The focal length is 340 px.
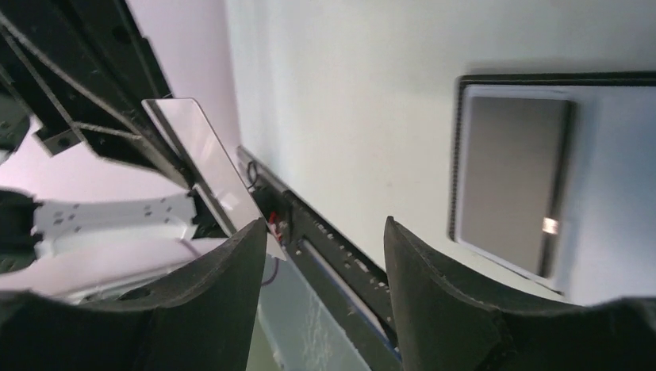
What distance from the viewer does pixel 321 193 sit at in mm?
430

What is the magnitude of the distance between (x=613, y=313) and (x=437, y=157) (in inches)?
8.03

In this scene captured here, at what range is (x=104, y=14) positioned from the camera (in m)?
0.163

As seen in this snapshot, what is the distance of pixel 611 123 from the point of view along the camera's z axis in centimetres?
13.4

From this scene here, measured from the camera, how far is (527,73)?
0.538 feet

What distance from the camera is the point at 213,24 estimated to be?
30.50 inches

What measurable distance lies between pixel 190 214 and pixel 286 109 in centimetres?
22.0

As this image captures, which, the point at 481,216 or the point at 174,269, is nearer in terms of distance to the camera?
the point at 481,216

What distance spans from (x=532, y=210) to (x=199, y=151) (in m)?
0.163

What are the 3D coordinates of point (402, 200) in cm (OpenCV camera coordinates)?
(6.0, 1.2, 27.7)

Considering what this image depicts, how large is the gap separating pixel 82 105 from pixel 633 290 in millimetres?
273

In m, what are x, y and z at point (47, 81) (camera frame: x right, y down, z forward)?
(-0.142, -0.053, 0.171)

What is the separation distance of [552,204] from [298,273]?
46.3cm

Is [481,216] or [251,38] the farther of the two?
[251,38]

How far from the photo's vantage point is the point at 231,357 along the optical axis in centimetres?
9.3

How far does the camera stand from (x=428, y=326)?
8.5 cm

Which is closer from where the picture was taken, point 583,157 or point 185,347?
point 185,347

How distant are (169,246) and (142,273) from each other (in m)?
0.091

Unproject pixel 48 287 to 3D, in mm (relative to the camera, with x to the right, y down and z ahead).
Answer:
(-610, 223, 740)

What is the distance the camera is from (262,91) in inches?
23.12

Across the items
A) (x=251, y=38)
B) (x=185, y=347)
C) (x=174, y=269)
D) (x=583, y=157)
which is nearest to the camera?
(x=185, y=347)

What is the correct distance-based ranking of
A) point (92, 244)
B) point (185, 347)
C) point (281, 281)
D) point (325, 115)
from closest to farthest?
point (185, 347) < point (325, 115) < point (92, 244) < point (281, 281)

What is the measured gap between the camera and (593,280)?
146 mm
